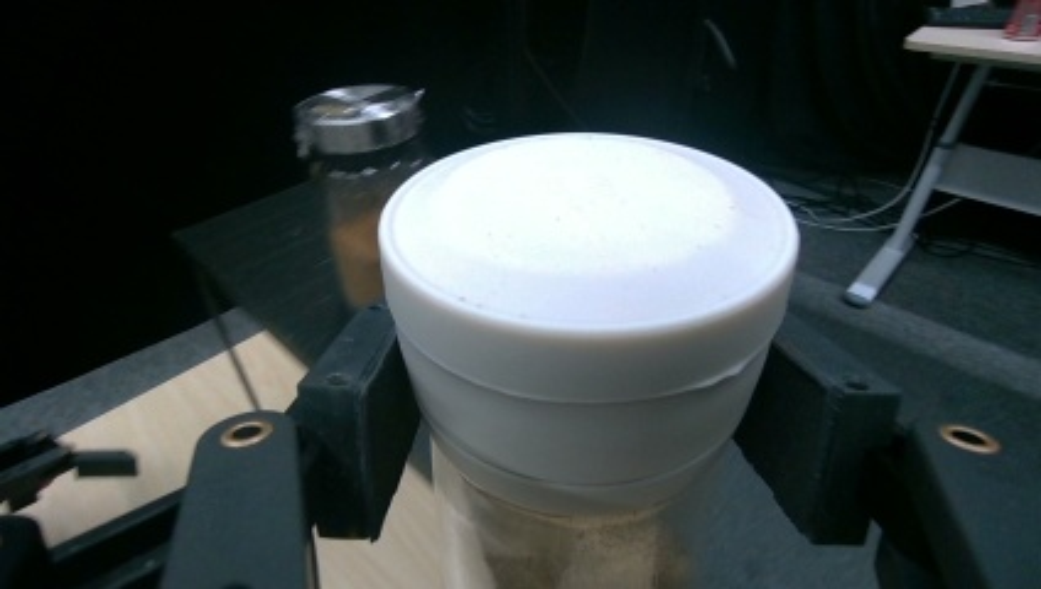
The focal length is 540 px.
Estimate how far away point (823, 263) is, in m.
1.62
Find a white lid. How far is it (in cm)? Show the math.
Pixel: (588, 251)
Edge pixels: (384, 266), (791, 266)
Apparent size = 791 − 384 = 407 px
Actual size ≈ 5.0 cm
Distance from the camera = focal length × actual size ÷ apparent size = 540 × 5.0 ÷ 407 = 6.6 cm
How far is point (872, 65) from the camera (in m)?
1.74
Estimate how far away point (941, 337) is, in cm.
134.4
